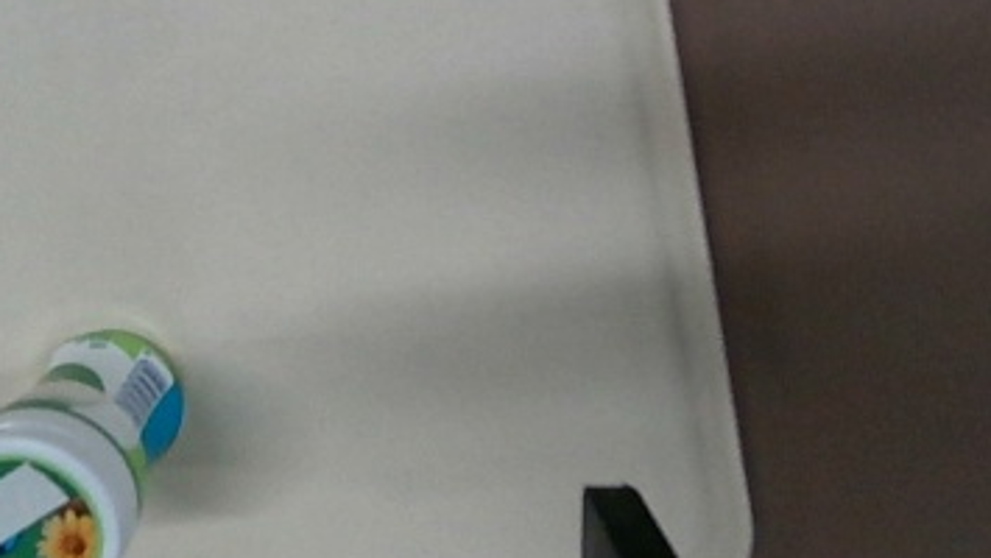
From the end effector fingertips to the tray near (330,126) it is 19.5 centimeters.
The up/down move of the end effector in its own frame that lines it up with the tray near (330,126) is 2.9 centimeters up.
